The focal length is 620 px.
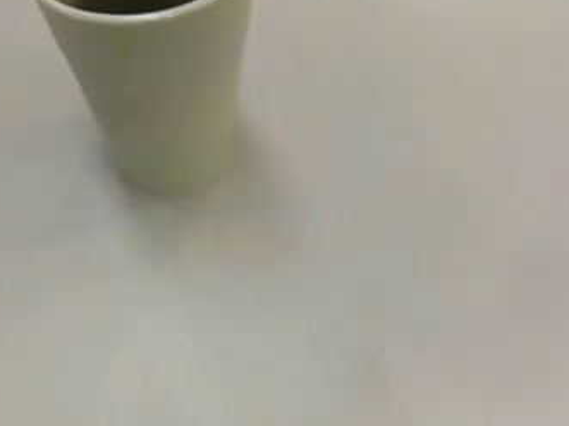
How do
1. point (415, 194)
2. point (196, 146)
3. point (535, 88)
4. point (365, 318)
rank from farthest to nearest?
point (535, 88) > point (415, 194) > point (365, 318) > point (196, 146)

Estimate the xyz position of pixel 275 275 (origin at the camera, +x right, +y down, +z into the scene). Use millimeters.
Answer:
(-4, 32, 325)

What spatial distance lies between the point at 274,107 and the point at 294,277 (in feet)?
0.340

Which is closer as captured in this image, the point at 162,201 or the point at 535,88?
the point at 162,201

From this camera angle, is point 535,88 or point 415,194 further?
point 535,88

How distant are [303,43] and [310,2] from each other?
36 millimetres

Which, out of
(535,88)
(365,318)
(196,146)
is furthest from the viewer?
(535,88)

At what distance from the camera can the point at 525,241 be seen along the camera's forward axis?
1.141 feet

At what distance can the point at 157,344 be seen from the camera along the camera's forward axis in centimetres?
30.6

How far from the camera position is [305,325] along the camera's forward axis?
0.317 meters

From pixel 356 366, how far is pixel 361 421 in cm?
2.8

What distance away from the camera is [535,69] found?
1.308 ft

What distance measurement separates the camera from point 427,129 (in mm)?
369

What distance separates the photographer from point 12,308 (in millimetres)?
305

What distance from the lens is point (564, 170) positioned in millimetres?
370

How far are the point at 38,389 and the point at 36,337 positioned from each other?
0.027 m

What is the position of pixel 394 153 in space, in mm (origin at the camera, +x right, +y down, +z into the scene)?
(64, -35, 361)

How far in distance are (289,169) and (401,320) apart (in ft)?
0.337

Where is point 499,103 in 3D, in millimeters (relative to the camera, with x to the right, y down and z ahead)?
(138, -72, 383)

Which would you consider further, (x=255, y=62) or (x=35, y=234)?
(x=255, y=62)

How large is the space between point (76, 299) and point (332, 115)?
17.9 centimetres

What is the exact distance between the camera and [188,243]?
32.8cm

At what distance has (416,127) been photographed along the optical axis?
0.369 meters
